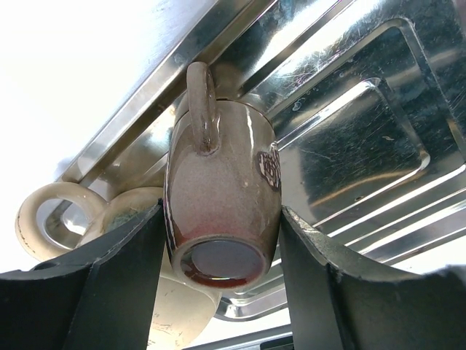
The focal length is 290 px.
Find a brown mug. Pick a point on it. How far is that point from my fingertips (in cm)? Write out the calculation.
Where the fingertips would meet: pixel (221, 211), depth ≈ 14.9 cm
Brown mug: pixel (222, 203), depth ≈ 11.3 cm
Ahead = object depth - fingertip depth = 11.3 - 14.9 = -3.6 cm
Right of the fingertips ≈ 0.1 cm
Down from the fingertips ≈ -0.7 cm
Distance = √(ahead² + right² + down²) = √((-3.6)² + 0.1² + (-0.7)²) = 3.7 cm
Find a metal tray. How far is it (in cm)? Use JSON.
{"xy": [357, 82], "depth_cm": 15.8}
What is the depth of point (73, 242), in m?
0.237
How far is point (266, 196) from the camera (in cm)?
12.4
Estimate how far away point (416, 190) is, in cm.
21.4
